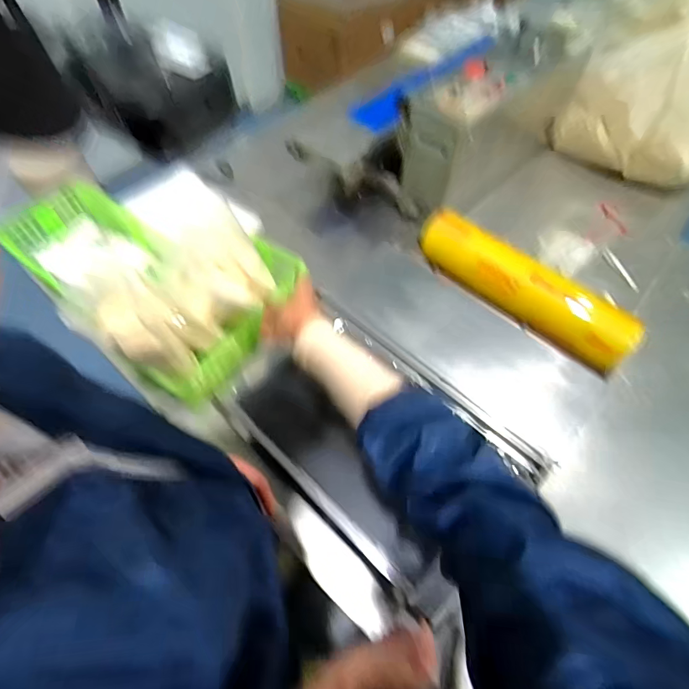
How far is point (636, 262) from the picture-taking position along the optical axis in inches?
39.95

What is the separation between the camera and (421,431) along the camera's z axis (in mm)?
379

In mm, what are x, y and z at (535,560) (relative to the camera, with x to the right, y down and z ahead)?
(123, 139, 267)

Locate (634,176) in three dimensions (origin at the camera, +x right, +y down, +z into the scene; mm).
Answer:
(745, -432, 1067)

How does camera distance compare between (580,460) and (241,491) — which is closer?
(241,491)

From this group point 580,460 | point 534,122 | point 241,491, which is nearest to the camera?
point 241,491

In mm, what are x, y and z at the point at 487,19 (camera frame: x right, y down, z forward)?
(483, -1097, 1403)

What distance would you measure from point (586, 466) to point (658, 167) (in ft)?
2.847

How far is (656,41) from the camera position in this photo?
0.994 metres

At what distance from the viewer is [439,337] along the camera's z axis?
2.353 ft

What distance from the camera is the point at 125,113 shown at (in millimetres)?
157

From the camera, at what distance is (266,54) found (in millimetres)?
2335

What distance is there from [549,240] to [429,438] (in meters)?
0.717

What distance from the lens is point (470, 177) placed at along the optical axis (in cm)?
94.5

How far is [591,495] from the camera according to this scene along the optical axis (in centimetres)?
134.6

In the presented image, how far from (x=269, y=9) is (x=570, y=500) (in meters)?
2.692

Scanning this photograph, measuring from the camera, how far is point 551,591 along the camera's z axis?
0.248 m

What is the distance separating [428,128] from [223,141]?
596 millimetres

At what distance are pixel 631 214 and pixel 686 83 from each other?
0.298 metres

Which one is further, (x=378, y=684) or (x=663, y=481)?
(x=663, y=481)

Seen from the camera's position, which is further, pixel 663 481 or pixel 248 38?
pixel 248 38

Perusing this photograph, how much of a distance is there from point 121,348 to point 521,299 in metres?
0.661

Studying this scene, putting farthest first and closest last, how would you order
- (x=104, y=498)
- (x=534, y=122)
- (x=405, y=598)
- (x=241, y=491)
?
(x=534, y=122) → (x=405, y=598) → (x=241, y=491) → (x=104, y=498)
